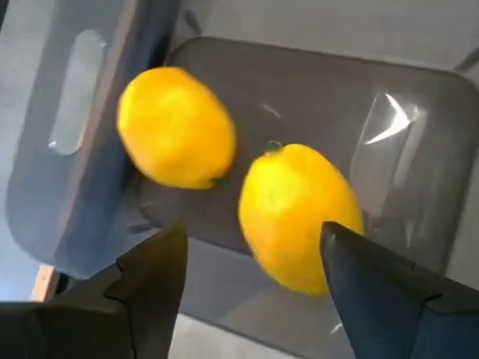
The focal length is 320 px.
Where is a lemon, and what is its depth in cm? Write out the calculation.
Pixel: (177, 131)
Edge pixels: (128, 84), (221, 177)
Span in the image = √((221 − 128)² + (177 − 84)²) = 132 px
True span ≈ 6.2 cm
Distance from the camera = focal length × true span / span in the image = 320 × 6.2 / 132 = 15.0 cm
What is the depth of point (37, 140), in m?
0.134
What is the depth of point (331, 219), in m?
0.127
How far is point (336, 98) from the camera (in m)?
0.177
